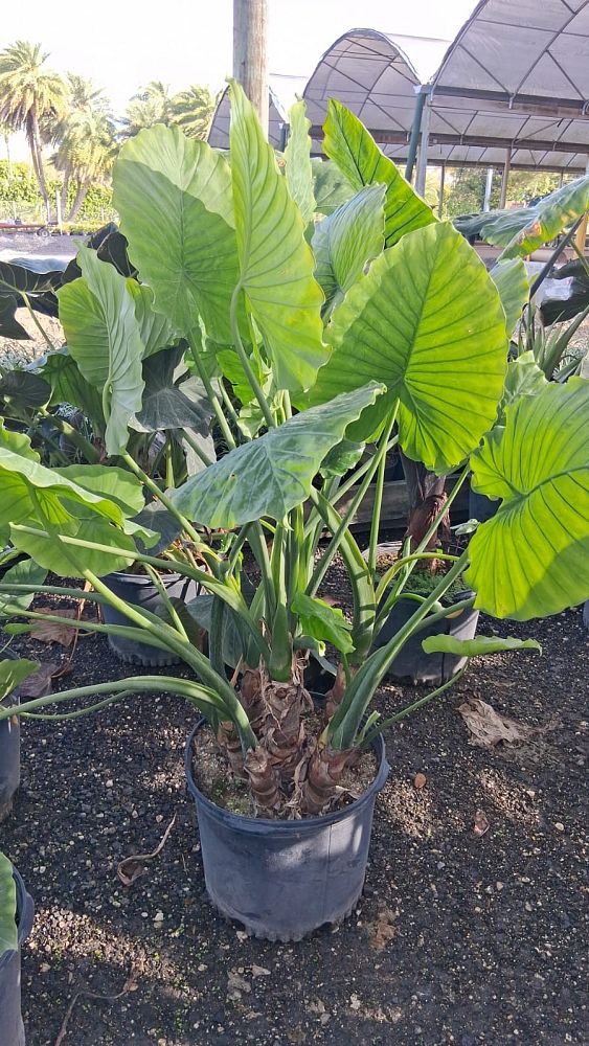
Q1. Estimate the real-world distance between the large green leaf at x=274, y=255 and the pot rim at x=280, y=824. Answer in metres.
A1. 1.23

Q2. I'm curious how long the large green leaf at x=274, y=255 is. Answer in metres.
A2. 0.59

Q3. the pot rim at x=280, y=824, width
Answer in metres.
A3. 0.43

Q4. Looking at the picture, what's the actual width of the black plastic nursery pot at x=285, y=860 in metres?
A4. 0.38

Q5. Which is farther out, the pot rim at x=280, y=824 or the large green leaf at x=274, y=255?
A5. pot rim

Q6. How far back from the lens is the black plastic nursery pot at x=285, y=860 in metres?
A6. 2.23

